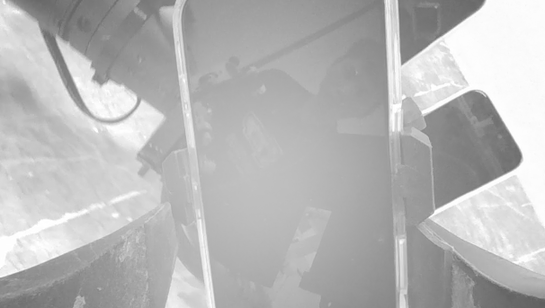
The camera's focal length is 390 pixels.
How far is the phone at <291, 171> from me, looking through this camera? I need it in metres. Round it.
0.13 m
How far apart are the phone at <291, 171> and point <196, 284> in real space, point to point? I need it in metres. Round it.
0.17 m
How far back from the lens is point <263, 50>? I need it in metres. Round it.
0.12 m
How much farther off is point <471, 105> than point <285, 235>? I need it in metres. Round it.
0.15 m
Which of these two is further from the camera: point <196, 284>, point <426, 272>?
point <196, 284>
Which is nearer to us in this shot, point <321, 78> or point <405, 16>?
point <321, 78>
